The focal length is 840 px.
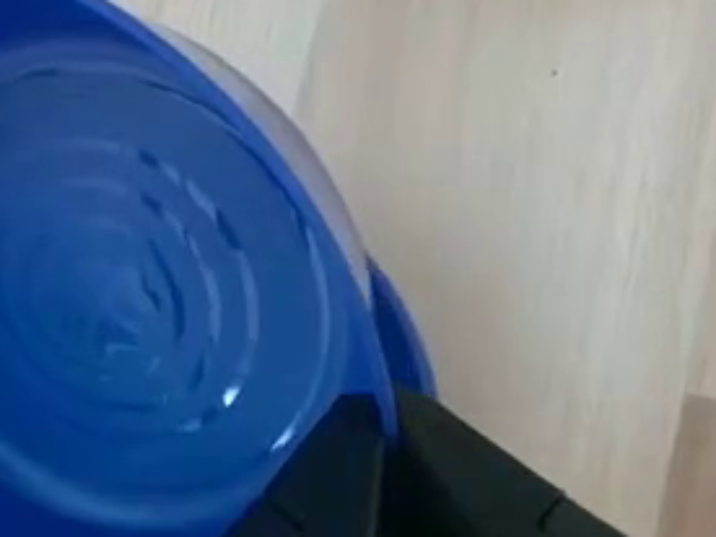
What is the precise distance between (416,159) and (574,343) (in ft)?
0.199

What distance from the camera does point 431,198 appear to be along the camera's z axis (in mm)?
213

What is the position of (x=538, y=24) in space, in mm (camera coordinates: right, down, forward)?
(45, -61, 213)

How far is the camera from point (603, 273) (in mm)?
196

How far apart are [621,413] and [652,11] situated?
0.096 meters

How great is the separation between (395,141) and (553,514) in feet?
0.516

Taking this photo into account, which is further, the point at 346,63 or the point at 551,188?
the point at 346,63

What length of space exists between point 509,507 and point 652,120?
14.9 cm

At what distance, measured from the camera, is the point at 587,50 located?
0.683ft

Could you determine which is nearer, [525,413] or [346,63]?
[525,413]

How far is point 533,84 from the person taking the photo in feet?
0.691

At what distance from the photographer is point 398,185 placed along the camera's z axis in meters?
0.217

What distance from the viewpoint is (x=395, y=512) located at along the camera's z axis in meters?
0.093

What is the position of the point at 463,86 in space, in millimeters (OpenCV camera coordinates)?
(26, -46, 217)

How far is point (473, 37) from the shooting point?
0.218 m

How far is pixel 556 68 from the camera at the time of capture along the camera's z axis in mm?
209

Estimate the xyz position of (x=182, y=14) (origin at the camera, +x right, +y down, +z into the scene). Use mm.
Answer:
(-53, -76, 251)

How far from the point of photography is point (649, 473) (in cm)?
18.4
